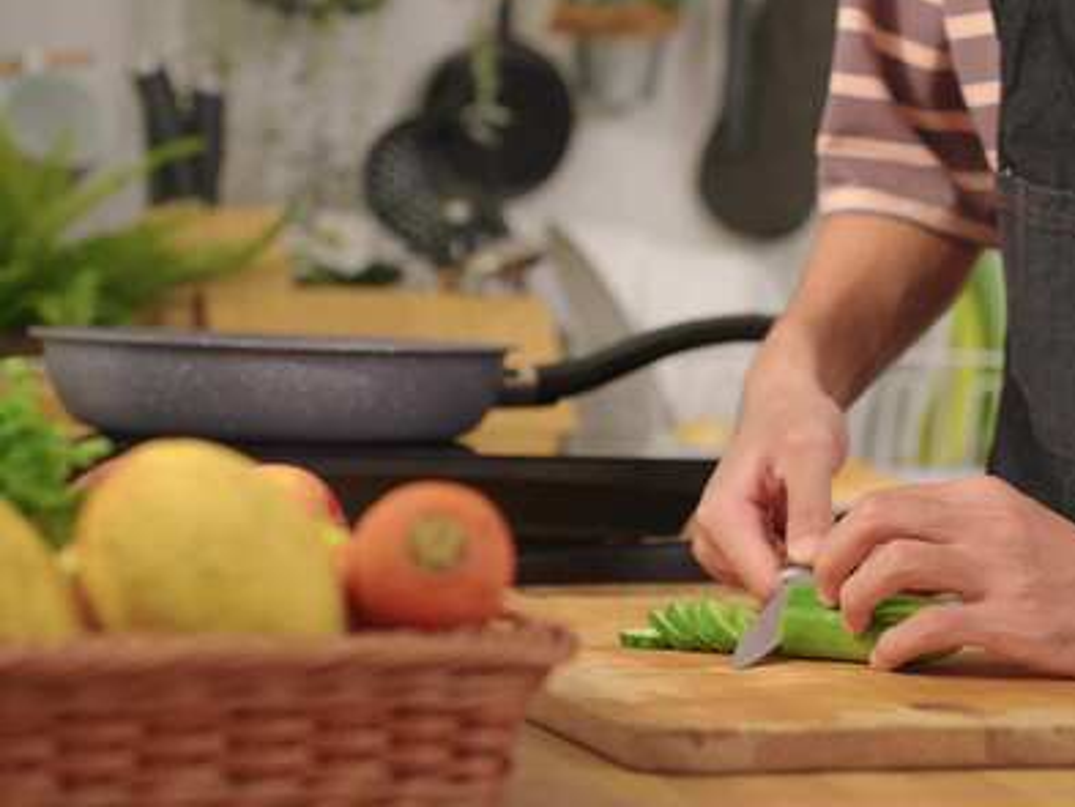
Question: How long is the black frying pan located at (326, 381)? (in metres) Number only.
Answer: 0.40

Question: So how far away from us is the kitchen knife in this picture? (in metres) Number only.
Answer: 1.85

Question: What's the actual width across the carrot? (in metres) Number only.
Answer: 0.05

